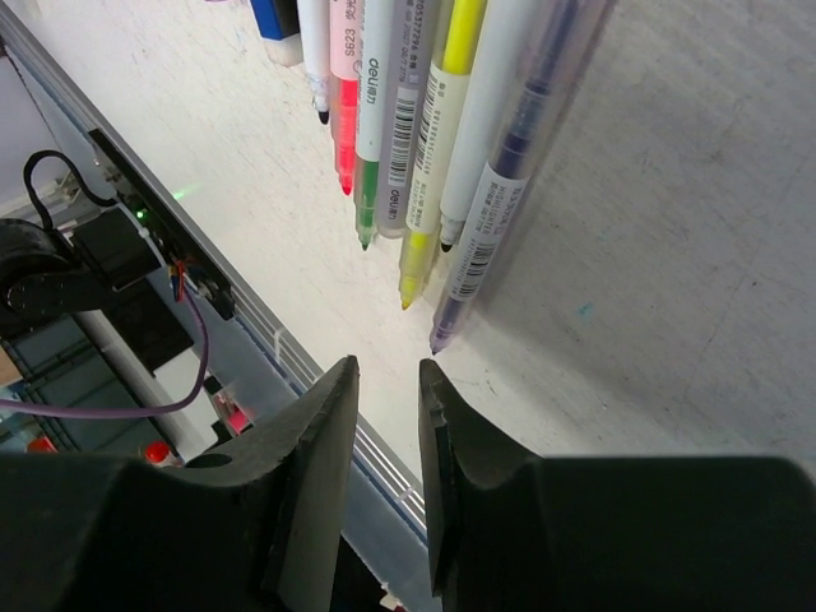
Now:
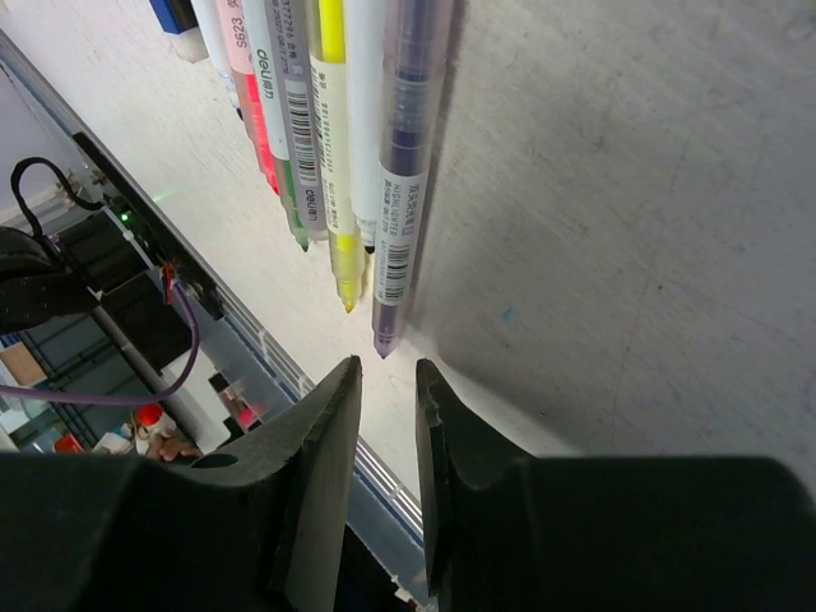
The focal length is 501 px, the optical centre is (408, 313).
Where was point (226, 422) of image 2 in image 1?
[214, 426]
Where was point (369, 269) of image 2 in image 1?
[434, 268]
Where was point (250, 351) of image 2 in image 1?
[261, 351]
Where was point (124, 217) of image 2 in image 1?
[139, 214]
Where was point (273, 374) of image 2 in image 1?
[284, 374]
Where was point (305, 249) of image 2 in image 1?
[364, 247]
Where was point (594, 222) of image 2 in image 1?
[697, 225]
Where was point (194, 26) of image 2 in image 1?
[295, 33]
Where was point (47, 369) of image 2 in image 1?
[23, 369]
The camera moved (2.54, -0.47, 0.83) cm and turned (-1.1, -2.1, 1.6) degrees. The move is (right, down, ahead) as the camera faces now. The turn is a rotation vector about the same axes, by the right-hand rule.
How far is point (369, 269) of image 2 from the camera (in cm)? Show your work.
In image 1: (434, 268)
Lens distortion: small
Without the rotation = (434, 268) rotated by (1.1, 2.1, -1.6) degrees = (451, 257)
Disparity in x = 451 - 369 = 82 px
Pixels from centre = 451 - 408 = 43 px
Depth = (focal length × move right - pixels from centre × move ahead) / disparity = (501 × 2.54 - 43 × 0.83) / 82 = (1272.54 - 35.69) / 82 = 1236.85 / 82 = 15.1 cm
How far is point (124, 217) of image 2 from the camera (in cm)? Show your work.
In image 1: (139, 214)
Lens distortion: small
Without the rotation = (139, 214) rotated by (1.1, 2.1, -1.6) degrees = (159, 213)
Disparity in x = 159 - 124 = 35 px
Pixels from centre = 159 - 408 = -249 px
Depth = (focal length × move right - pixels from centre × move ahead) / disparity = (501 × 2.54 - (-249) × 0.83) / 35 = (1272.54 - (-206.67)) / 35 = 1479.21 / 35 = 42.3 cm
